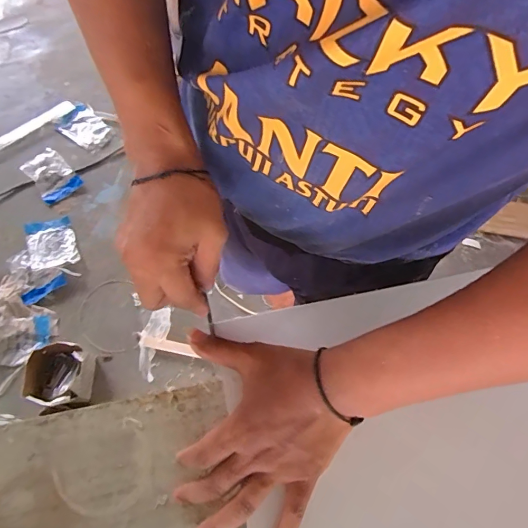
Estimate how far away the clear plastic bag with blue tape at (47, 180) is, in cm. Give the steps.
Endpoints: (37, 155), (68, 197)
Actual span: about 17.7 cm
Span in the image = sqrt((68 - 37)^2 + (197 - 155)^2) = 52 px
Focal length: about 420 px
Distance from the camera = focal length * actual span / span in the image = 420 * 17.7 / 52 = 143.0 cm
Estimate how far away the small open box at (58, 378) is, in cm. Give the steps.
Endpoints: (24, 374), (93, 374)
Actual span: about 18.7 cm
Span in the image = 93 - 24 = 69 px
Distance from the camera = focal length * actual span / span in the image = 420 * 18.7 / 69 = 113.8 cm
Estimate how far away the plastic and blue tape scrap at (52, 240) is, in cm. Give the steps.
Endpoints: (26, 248), (76, 240)
Actual span: about 15.9 cm
Span in the image = sqrt((76 - 26)^2 + (248 - 240)^2) = 51 px
Distance from the camera = focal length * actual span / span in the image = 420 * 15.9 / 51 = 130.9 cm
